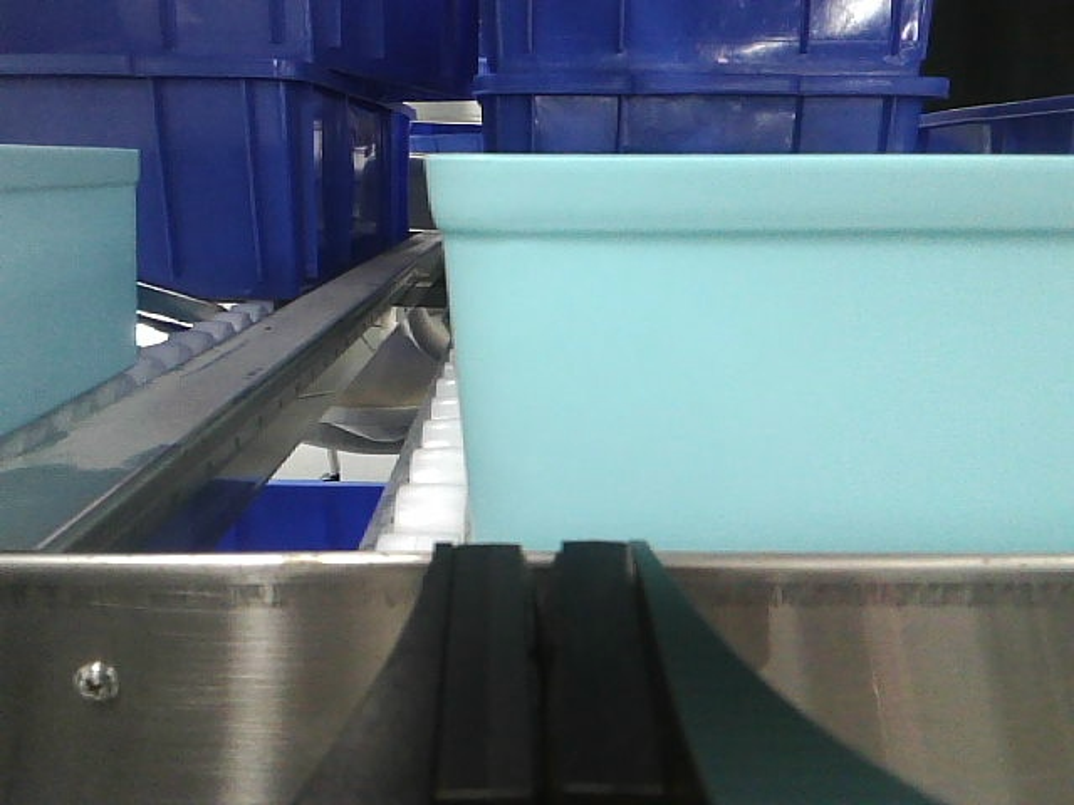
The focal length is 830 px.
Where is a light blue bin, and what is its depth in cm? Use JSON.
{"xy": [69, 294], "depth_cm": 37.0}
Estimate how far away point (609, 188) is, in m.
0.204
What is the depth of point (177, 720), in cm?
19.5
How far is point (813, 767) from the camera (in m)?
0.066
